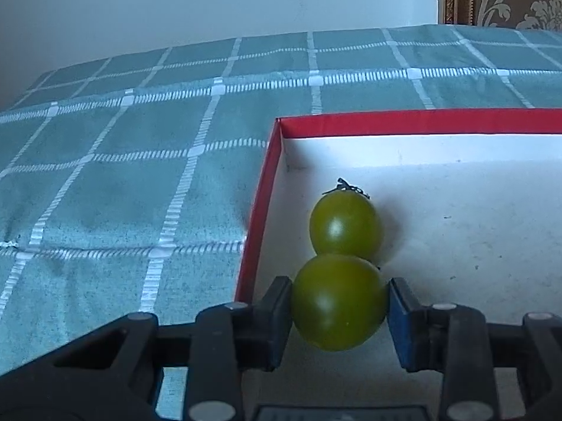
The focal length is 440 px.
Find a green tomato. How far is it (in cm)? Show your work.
Location: (340, 294)
Endpoints: (339, 254), (339, 350)
Apparent size = 350 − 254 = 96 px
Real size ≈ 3.2 cm
Distance = focal length × real size ÷ apparent size = 440 × 3.2 ÷ 96 = 14.7 cm
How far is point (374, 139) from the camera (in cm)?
25.9
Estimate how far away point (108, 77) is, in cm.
44.7
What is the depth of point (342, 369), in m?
0.15
